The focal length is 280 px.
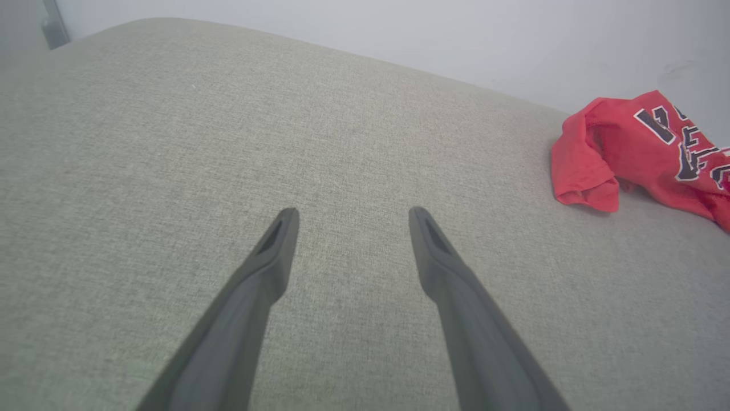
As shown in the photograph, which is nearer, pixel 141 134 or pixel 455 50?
pixel 141 134

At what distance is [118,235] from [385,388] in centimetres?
16.2

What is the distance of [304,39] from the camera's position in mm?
600

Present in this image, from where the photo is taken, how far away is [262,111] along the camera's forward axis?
243 mm

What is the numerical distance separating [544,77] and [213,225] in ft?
2.462

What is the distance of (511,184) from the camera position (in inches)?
9.82

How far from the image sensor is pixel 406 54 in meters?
0.614

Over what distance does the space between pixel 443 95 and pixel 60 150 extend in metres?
0.370

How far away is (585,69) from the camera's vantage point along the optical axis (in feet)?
2.019

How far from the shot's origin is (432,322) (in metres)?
0.158

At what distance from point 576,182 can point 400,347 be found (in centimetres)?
21.3

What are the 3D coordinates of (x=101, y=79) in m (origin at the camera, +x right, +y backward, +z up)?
(-0.229, -0.236, 0.102)

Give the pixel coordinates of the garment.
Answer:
[627,149]

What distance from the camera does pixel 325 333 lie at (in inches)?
5.65

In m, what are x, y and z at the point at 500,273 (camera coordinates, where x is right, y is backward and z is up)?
(0.093, -0.187, -0.052)

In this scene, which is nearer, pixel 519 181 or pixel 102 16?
pixel 519 181

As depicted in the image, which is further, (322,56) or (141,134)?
(322,56)

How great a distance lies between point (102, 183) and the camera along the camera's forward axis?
0.165 meters
